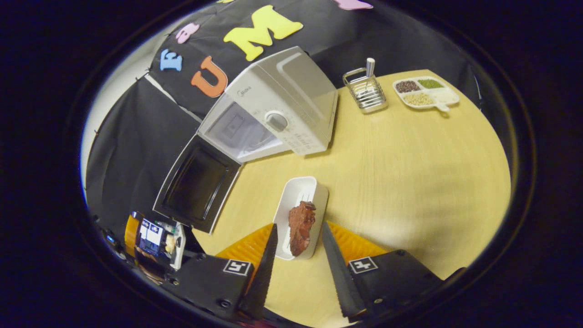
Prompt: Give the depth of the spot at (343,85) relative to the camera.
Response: approx. 0.495 m

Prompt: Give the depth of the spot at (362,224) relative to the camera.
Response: approx. 0.166 m

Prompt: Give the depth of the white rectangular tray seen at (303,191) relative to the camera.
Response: approx. 0.257 m

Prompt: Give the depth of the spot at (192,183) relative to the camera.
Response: approx. 0.425 m

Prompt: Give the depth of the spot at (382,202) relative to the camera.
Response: approx. 0.167 m

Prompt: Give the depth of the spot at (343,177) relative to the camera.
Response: approx. 0.238 m

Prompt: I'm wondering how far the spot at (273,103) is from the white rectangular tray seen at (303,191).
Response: approx. 0.179 m

